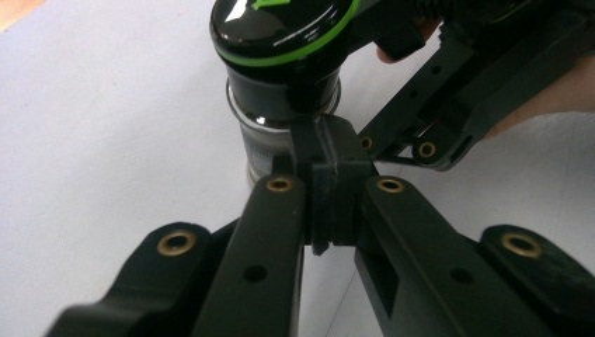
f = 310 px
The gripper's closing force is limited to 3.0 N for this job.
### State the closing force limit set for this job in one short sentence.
The closing force limit for this job is 3.0 N.

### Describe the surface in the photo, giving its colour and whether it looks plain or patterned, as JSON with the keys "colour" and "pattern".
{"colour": "white", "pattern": "plain"}

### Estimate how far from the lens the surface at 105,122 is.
7.6 in.

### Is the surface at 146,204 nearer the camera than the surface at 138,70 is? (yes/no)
Yes.

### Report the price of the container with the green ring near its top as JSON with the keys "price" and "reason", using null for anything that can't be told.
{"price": null, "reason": "The photo doesn't show what the container cost."}

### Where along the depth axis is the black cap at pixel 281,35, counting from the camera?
3.1 in.

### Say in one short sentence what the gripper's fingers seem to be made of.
The gripper's fingers seem to be made of black plastic.

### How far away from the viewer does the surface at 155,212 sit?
6.7 in.

